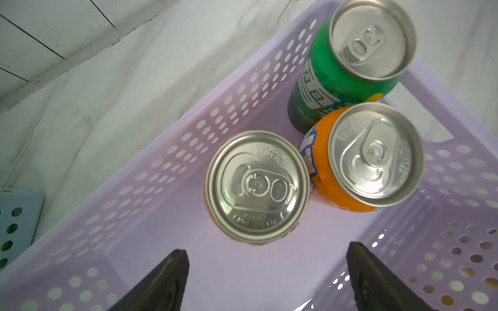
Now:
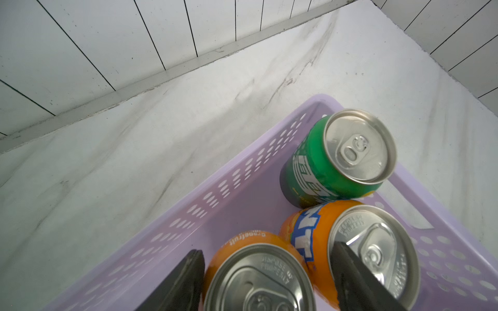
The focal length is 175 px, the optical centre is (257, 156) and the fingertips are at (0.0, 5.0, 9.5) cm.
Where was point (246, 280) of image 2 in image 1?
[241, 164]
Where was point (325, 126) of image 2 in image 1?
[332, 19]
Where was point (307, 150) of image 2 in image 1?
[311, 51]
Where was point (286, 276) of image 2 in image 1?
[281, 159]
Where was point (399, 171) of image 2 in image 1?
[420, 74]
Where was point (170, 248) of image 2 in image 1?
[177, 181]
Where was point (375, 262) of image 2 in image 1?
[379, 156]
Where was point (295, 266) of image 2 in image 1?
[291, 153]
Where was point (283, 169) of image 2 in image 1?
[291, 94]
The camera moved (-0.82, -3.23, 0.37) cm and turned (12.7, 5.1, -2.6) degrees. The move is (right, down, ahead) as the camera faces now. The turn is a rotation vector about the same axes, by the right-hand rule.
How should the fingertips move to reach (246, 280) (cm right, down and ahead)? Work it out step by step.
Same point in image 1: (241, 164)
Lens distortion: small, but non-square pixels can throw off triangulation
Estimated depth ≈ 8.2 cm
Right of the camera ≈ -0.6 cm
Down from the camera ≈ 5.5 cm
From the fingertips = (right, down, depth) − fingertips = (-0.6, 5.5, 8.2) − (0.0, 5.0, 9.5) = (-0.6, 0.5, -1.3) cm
Between the fingers? yes
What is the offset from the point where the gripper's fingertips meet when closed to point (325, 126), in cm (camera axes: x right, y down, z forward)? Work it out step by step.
Same point in image 1: (332, 19)
Lens distortion: small, but non-square pixels can throw off triangulation
Estimated depth ≈ 12.0 cm
Right of the camera ≈ 4.6 cm
Down from the camera ≈ -1.9 cm
From the fingertips = (right, down, depth) − fingertips = (4.6, -1.9, 12.0) − (0.0, 5.0, 9.5) = (4.6, -6.9, 2.5) cm
Between the fingers? no
